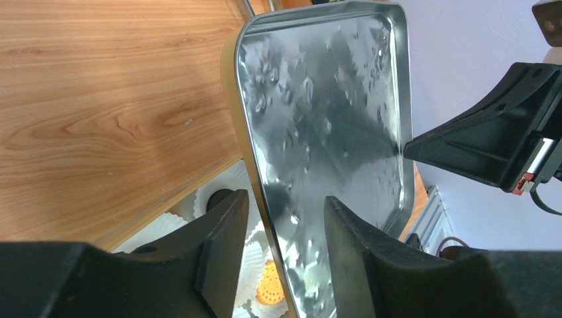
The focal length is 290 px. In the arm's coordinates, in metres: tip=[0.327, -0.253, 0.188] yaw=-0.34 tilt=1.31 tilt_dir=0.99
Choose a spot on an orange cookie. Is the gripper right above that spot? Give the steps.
Orange cookie: pixel (270, 295)
Where the gripper would land: (284, 197)
Gap right in the picture ≈ 0.123 m, after correcting for the viewing angle (in raw pixels, the point is left of the landing spot)
Gap up in the picture ≈ -0.067 m
Picture right, in the arm's axes = (cos(yaw), sin(yaw)) = (cos(-0.34), sin(-0.34)) = (0.943, -0.333)
Picture up, in the arm's axes = (-sin(yaw), cos(yaw)) = (0.333, 0.943)
Move = gap right · picture right + gap up · picture up = 0.123 · (0.943, -0.333) + (-0.067) · (0.333, 0.943) = (0.094, -0.104) m
Goal = tip + move = (0.327, -0.253) + (0.094, -0.104) = (0.421, -0.357) m
Distance to move = √(0.094² + (-0.104)²) = 0.140 m
Lined up (within 0.02 m)? 0.140 ≥ 0.02, so no
